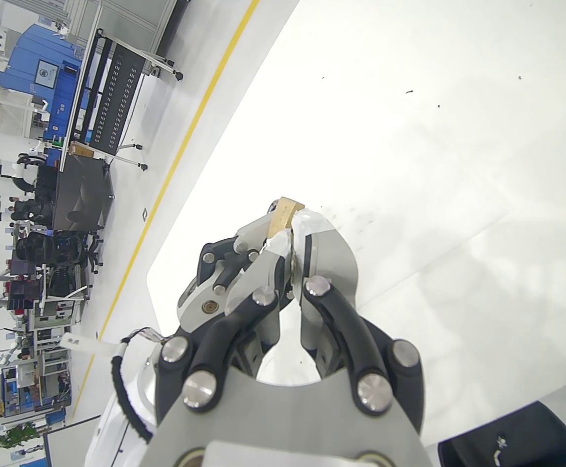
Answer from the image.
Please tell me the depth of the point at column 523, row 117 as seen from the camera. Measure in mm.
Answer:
About 209mm.
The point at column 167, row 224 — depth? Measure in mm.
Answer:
About 2223mm.
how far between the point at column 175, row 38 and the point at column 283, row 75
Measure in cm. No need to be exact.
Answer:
About 294cm.
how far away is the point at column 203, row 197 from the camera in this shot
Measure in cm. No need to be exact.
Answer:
About 54cm.
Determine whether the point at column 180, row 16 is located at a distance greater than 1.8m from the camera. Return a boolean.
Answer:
True
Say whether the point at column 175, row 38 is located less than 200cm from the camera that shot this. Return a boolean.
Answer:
False
